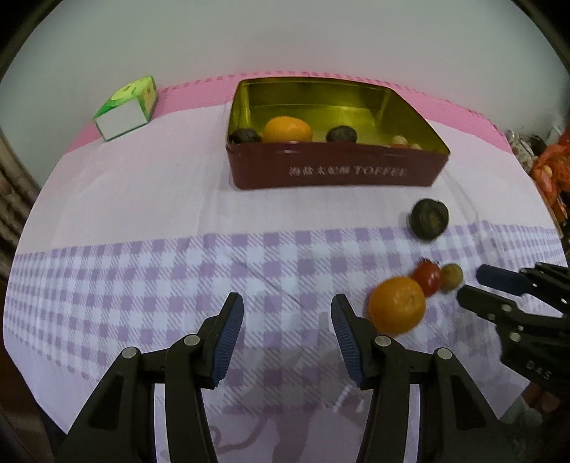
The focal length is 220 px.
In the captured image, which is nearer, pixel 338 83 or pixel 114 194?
pixel 114 194

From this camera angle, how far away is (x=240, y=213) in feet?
0.623

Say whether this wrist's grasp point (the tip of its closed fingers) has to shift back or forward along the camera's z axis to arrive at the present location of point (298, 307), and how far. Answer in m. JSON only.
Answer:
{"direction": "forward", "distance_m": 0.021}

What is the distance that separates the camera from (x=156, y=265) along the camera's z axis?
163 mm

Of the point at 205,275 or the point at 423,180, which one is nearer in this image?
the point at 205,275

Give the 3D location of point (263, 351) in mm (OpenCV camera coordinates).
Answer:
(-15, 75, 135)

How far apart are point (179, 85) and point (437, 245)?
0.557 meters

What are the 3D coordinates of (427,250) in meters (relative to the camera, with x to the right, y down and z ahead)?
(0.134, 0.009, 0.177)

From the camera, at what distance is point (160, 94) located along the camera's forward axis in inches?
13.63

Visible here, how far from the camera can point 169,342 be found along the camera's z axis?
0.134 m

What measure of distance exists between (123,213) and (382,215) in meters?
0.268

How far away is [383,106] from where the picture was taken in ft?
0.940

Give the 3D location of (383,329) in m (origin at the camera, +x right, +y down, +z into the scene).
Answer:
(0.065, 0.059, 0.128)

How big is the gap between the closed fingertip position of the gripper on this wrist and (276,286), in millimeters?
29

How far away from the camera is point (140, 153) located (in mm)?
240

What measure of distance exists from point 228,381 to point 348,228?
0.504ft

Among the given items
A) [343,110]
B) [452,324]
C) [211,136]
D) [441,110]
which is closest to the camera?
[452,324]

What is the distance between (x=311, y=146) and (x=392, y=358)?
0.158 metres

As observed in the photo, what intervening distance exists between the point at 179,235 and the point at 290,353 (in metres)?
0.133

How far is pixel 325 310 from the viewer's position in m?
0.151

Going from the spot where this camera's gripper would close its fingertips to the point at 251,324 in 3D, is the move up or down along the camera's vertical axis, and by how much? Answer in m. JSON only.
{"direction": "down", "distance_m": 0.023}

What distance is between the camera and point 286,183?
20.1cm

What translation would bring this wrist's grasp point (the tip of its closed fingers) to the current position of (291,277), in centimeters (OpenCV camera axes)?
(0.5, -0.8, 3.2)

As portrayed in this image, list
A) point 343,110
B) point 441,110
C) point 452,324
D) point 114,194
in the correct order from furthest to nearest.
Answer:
point 441,110 → point 343,110 → point 114,194 → point 452,324

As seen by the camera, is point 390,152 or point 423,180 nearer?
point 390,152

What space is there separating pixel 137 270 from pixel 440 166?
0.321m

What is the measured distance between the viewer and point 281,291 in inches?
6.17
